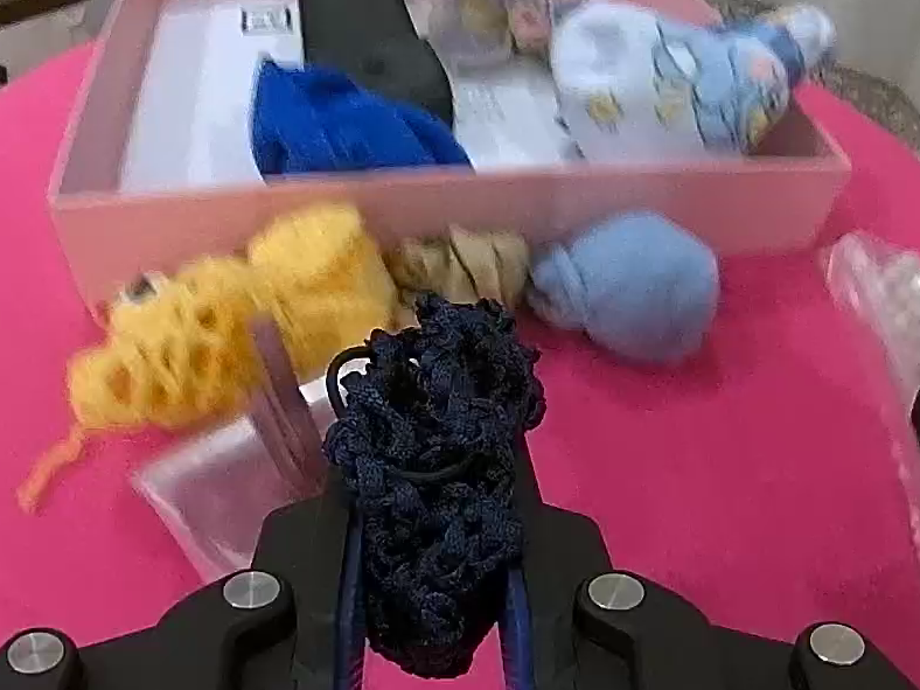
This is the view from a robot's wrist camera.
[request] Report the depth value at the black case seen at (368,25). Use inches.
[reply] 14.2 in
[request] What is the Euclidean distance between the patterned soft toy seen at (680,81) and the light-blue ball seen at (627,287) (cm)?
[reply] 9.3 cm
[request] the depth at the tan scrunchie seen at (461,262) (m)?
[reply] 0.243 m
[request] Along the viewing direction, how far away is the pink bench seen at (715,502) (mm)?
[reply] 214 mm
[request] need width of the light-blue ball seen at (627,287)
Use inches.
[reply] 2.5 in
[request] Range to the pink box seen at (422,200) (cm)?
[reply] 24.1 cm
